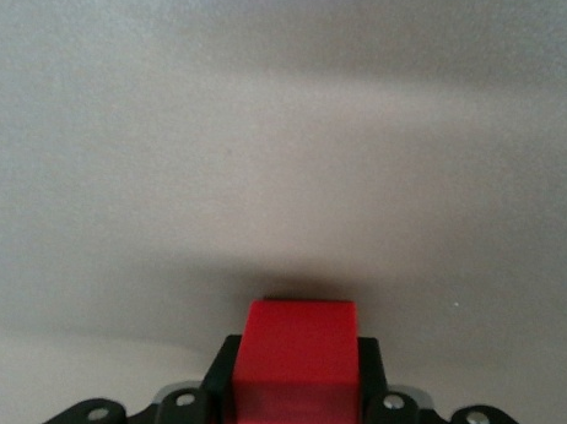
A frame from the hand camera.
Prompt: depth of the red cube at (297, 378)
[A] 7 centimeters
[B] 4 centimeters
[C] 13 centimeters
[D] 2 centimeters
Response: C

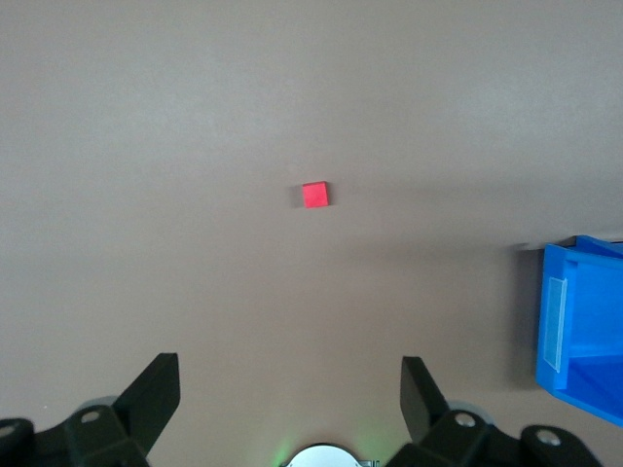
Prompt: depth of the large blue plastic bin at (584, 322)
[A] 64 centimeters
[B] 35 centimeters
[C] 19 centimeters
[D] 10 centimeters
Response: A

